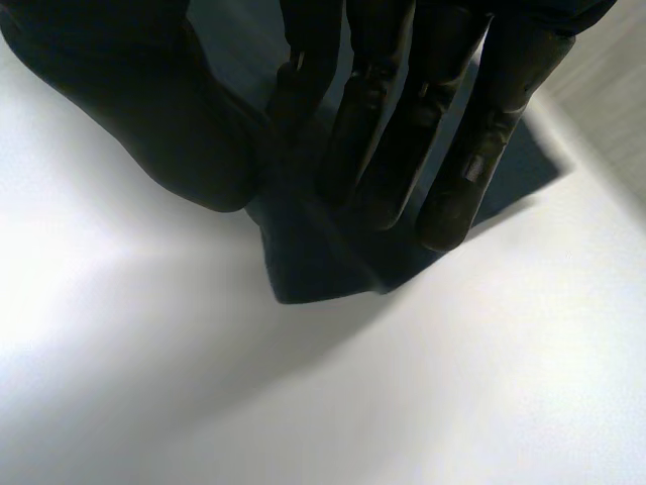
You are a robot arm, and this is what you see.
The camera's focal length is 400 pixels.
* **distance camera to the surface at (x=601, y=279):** 43.1cm
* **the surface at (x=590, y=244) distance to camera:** 45.3cm
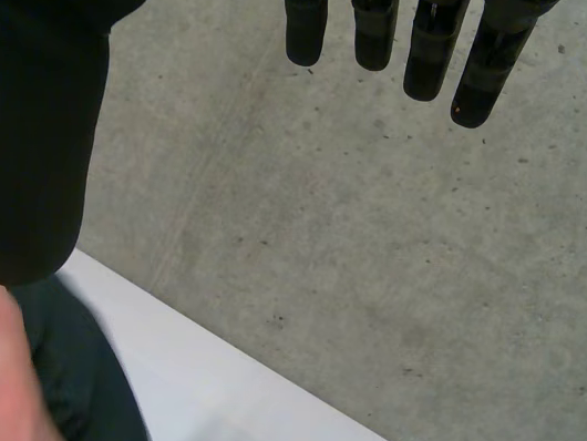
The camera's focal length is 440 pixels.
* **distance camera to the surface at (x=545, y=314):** 60.0cm
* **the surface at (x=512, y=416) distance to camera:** 61.6cm
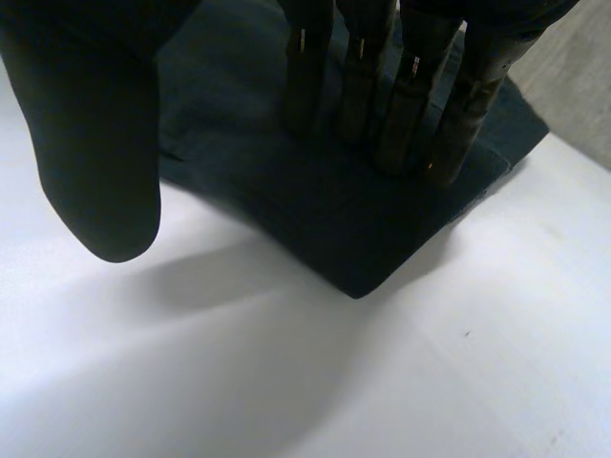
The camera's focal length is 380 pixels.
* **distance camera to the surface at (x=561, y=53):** 54.6cm
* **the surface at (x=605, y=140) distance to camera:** 52.9cm
